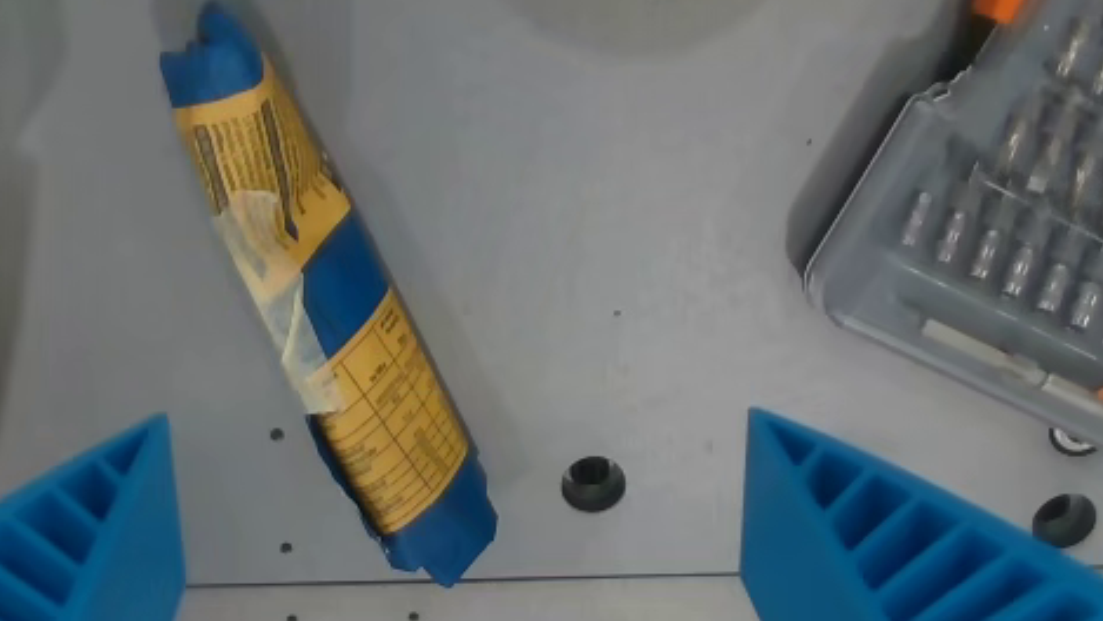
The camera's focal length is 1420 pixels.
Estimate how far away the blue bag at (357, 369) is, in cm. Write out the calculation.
Real size ~ 14.9 cm
Endpoints: (193, 41), (460, 575)
Size in the image = sqrt((460 - 193)**2 + (575 - 41)**2) = 597 px
Distance from the camera = focal length * real size / size in the image = 1420 * 14.9 / 597 = 35.4 cm
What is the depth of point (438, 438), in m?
0.37
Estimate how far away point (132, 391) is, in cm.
38.6
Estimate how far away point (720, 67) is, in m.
0.35
